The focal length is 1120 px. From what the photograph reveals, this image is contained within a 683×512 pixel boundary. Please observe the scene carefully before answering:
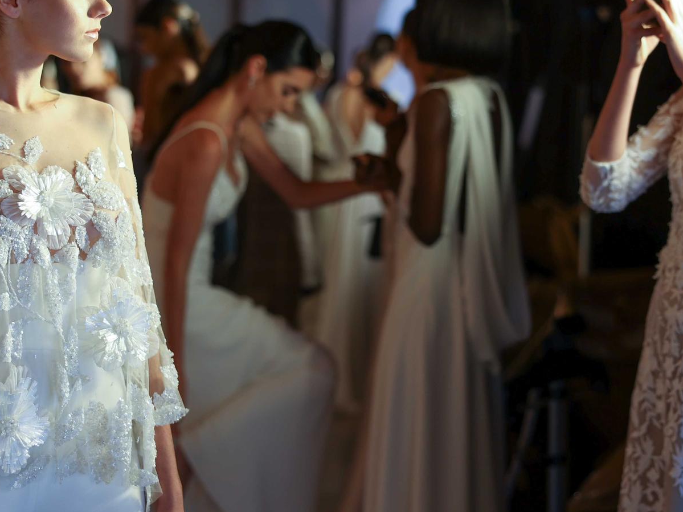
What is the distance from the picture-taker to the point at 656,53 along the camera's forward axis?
2.82 metres

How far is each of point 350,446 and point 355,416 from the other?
52cm

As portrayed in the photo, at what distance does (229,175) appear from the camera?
300cm

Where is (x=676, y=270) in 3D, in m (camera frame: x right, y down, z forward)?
(0.62, 0.03, 2.07)

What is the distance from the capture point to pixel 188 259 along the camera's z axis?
2.72 m

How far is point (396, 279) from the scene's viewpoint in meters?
2.91

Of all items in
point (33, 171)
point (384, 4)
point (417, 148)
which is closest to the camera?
point (33, 171)

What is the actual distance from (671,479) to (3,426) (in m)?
1.16

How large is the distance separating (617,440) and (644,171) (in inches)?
52.7

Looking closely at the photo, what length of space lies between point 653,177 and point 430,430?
0.92 m

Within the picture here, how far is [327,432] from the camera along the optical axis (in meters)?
2.96

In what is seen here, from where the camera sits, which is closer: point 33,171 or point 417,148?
point 33,171

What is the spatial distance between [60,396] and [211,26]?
431 inches

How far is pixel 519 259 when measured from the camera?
9.64ft

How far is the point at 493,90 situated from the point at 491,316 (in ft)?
1.91

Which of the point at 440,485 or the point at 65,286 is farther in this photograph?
the point at 440,485

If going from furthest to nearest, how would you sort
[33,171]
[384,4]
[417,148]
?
[384,4], [417,148], [33,171]

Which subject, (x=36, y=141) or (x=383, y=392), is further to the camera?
(x=383, y=392)

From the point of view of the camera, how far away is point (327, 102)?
8.29 meters

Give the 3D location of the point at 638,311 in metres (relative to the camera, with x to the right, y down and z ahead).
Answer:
(0.79, 0.15, 2.96)

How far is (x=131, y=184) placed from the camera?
168 centimetres

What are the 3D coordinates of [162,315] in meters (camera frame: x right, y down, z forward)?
(-0.45, 0.15, 2.77)

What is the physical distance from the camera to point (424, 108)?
8.91 ft
